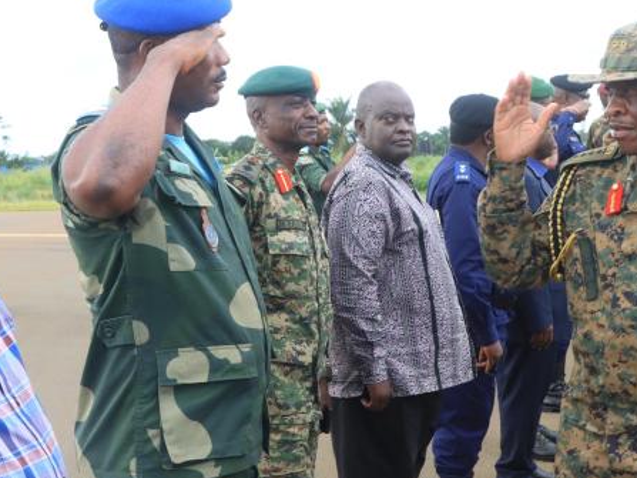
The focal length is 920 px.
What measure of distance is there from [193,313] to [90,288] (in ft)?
0.90

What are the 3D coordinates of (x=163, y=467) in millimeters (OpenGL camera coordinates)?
(-357, -525, -2098)

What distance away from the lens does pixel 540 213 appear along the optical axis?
9.65 feet

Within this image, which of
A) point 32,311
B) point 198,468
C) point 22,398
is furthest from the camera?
point 32,311

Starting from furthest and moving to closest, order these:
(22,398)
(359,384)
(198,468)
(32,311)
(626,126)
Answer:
(32,311)
(359,384)
(626,126)
(198,468)
(22,398)

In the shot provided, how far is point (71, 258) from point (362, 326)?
1296 centimetres

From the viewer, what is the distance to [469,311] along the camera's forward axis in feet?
14.7

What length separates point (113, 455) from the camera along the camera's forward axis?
2.14 meters

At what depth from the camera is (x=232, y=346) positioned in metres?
2.20

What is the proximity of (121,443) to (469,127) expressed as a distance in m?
2.96

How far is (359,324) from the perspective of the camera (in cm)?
348

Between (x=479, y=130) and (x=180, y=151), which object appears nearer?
(x=180, y=151)

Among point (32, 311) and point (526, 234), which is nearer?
point (526, 234)

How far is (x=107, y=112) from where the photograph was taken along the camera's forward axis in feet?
6.74

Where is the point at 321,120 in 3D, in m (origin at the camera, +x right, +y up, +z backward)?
(0.01, 0.50, -3.91)

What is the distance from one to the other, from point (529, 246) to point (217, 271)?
3.72ft

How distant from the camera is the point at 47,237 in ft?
66.2

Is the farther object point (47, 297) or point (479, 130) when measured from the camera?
point (47, 297)

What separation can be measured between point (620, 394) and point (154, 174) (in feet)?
4.74

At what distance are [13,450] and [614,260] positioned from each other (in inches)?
70.5

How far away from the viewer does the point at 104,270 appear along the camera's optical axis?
7.12 ft

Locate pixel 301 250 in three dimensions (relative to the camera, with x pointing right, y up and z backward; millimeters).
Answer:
(-60, -41, -3241)

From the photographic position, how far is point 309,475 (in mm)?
3113
